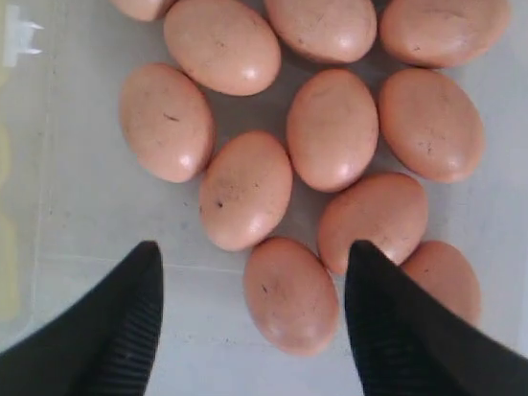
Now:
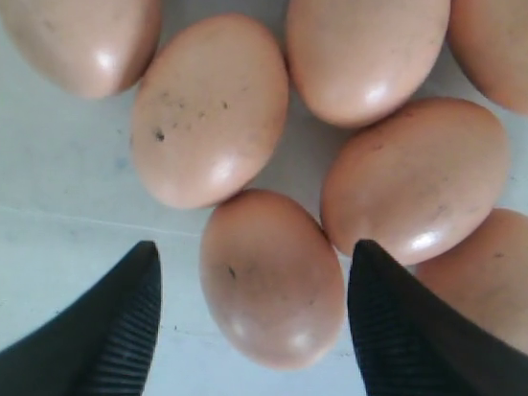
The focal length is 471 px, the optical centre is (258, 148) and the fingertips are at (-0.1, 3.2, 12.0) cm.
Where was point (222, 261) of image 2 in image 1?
[258, 282]
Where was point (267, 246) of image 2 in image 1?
[285, 270]
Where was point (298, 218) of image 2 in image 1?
[303, 252]
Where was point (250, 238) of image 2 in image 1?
[274, 266]
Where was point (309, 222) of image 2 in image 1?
[311, 255]
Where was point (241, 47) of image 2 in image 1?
[262, 150]
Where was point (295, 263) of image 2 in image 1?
[303, 280]
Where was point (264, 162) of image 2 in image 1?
[281, 217]
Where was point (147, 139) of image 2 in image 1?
[212, 207]
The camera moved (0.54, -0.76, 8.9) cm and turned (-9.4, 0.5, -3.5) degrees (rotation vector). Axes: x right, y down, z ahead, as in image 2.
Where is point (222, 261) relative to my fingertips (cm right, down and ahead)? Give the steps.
In image 1: (258, 282)
Lens distortion: small
With the camera's turn undone = (258, 282) rotated by (9.4, -0.5, 3.5) degrees = (248, 201)
Disparity in y = 201 − 261 = -60 px
Pixels from centre = 201 − 148 = 53 px
Depth = (focal length × move down − pixels from centre × move ahead) / disparity = (471 × (-0.76) − 53 × 8.9) / (-60) = (-357.96 − 471.7) / (-60) = -829.66 / (-60) = 13.8 cm
Right of the camera = (x − centre x) × depth / focal length = (222 − 258) × 13.8 / 471 = -1.1 cm
Down from the camera = (y − centre y) × depth / focal length = (261 − 148) × 13.8 / 471 = 3.3 cm
Offset = (right, down, depth) − fingertips = (-1.1, 3.3, 13.8) − (-0.1, 3.2, 12.0) = (-1.0, 0.1, 1.8) cm
Between the fingers? no
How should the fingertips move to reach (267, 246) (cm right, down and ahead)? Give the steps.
In image 1: (285, 270)
Lens distortion: small
With the camera's turn undone = (285, 270) rotated by (9.4, -0.5, 3.5) degrees = (275, 191)
Disparity in y = 191 − 246 = -55 px
Pixels from centre = 191 − 148 = 43 px
Depth = (focal length × move down − pixels from centre × move ahead) / disparity = (471 × (-0.76) − 43 × 8.9) / (-55) = (-357.96 − 382.7) / (-55) = -740.66 / (-55) = 13.5 cm
Right of the camera = (x − centre x) × depth / focal length = (267 − 258) × 13.5 / 471 = 0.3 cm
Down from the camera = (y − centre y) × depth / focal length = (246 − 148) × 13.5 / 471 = 2.8 cm
Offset = (right, down, depth) − fingertips = (0.3, 2.8, 13.5) − (-0.1, 3.2, 12.0) = (0.4, -0.4, 1.5) cm
Between the fingers? no
